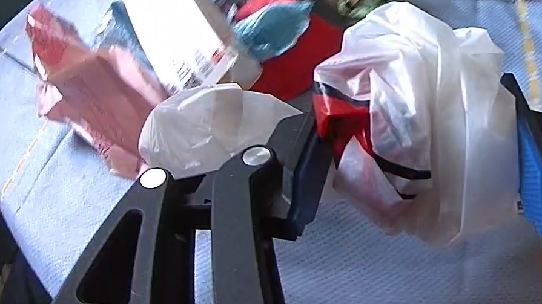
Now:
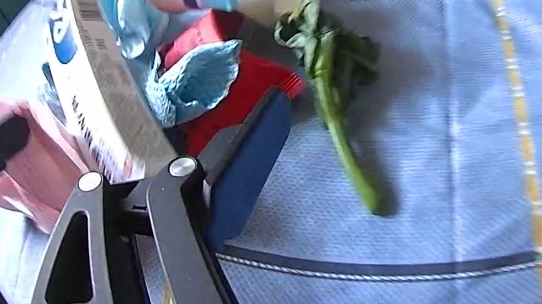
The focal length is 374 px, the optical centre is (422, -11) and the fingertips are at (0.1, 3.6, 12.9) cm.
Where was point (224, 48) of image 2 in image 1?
[298, 7]
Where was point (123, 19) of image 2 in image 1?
out of view
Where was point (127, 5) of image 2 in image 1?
out of view
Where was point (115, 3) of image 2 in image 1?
out of view
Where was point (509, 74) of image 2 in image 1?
[527, 63]
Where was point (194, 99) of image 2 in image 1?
[266, 43]
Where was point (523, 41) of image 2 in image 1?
[540, 40]
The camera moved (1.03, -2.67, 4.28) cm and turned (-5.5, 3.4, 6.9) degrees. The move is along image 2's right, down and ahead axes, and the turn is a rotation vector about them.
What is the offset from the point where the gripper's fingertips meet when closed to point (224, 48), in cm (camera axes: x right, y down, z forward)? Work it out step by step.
Match in image 1: (298, 7)
Lens distortion: too large to triangulate
Estimated depth ~ 15.0 cm
Right of the camera ~ -8.9 cm
Down from the camera ~ 2.6 cm
Offset = (right, down, depth) - fingertips = (-8.9, 2.6, 15.0) - (0.1, 3.6, 12.9) = (-9.0, -1.0, 2.1) cm
Would closing now pinch that exact spot? no
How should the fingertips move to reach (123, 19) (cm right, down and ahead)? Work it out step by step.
Match in image 1: out of view, so can't triangulate
Estimated depth ~ 16.9 cm
Right of the camera ~ -17.8 cm
Down from the camera ~ 1.7 cm
Offset = (right, down, depth) - fingertips = (-17.8, 1.7, 16.9) - (0.1, 3.6, 12.9) = (-17.9, -1.9, 4.0) cm
Would closing now pinch that exact spot? no
